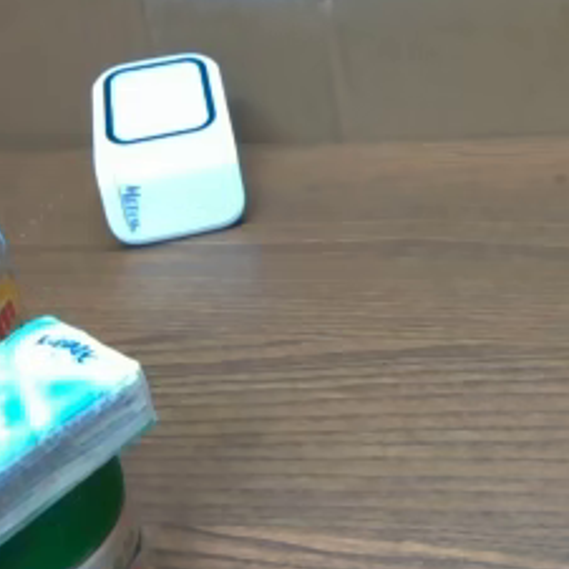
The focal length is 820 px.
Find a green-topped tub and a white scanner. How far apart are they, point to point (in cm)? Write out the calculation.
Green-topped tub: pixel (61, 542), depth: about 23.0 cm
White scanner: pixel (164, 152), depth: about 52.1 cm
Gap across the image: about 12.5 cm
Depth gap = 52.1 - 23.0 = 29.1 cm
Distance = sqrt(gap across the image^2 + depth gap^2) = sqrt(12.5^2 + 29.1^2) = 31.7 cm
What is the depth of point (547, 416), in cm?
35.7
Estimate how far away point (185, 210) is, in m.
0.528
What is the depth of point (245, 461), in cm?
35.1
